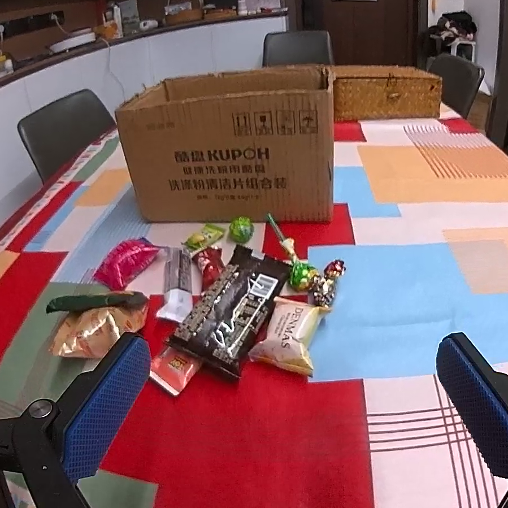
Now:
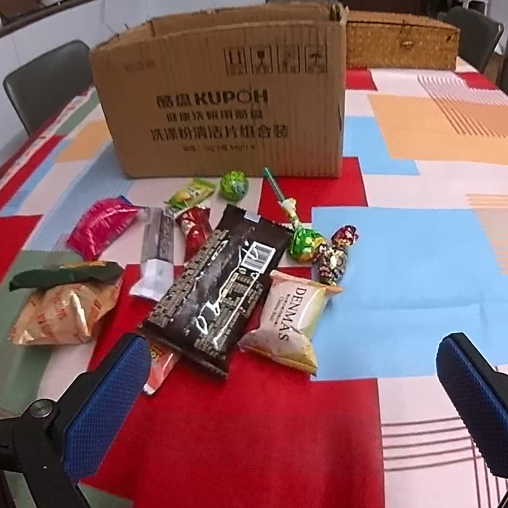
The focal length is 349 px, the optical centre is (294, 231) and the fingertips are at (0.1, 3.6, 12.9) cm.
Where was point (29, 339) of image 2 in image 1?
[67, 351]
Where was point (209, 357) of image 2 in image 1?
[225, 364]
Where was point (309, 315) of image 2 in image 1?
[305, 328]
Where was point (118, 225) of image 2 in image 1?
[141, 262]
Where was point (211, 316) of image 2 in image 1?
[226, 331]
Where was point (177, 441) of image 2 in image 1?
[197, 433]
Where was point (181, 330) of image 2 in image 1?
[202, 342]
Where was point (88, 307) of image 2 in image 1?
[122, 326]
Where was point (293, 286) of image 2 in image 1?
[292, 307]
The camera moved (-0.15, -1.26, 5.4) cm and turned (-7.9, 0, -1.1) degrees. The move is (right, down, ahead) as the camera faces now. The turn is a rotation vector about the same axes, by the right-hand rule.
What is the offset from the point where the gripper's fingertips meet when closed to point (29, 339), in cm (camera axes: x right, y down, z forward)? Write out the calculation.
Match in image 1: (67, 351)
Lens distortion: too large to triangulate
Depth ≈ 17.5 cm
Right of the camera ≈ -17.7 cm
Down from the camera ≈ 7.2 cm
Offset = (right, down, depth) − fingertips = (-17.7, 7.2, 17.5) − (0.1, 3.6, 12.9) = (-17.8, 3.6, 4.6) cm
Is that point where the fingertips would close? no
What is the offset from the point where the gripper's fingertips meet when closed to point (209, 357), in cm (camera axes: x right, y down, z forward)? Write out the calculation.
Match in image 1: (225, 364)
Lens distortion: significant, but it mostly cancels in the depth
Without the rotation = (225, 364) rotated by (7.9, 0, 1.1) degrees = (226, 310)
Disparity in y = 310 − 357 = -47 px
Pixels from centre = 310 − 231 = 79 px
Depth = (focal length × move down − pixels from centre × move ahead) ÷ disparity = (349 × (-1.26) − 79 × 5.4) ÷ (-47) = (-439.74 − 426.6) ÷ (-47) = -866.34 ÷ (-47) = 18.4 cm
Right of the camera ≈ -4.8 cm
Down from the camera ≈ 7.2 cm
Offset = (right, down, depth) − fingertips = (-4.8, 7.2, 18.4) − (0.1, 3.6, 12.9) = (-4.9, 3.6, 5.5) cm
Is that point where the fingertips would close? no
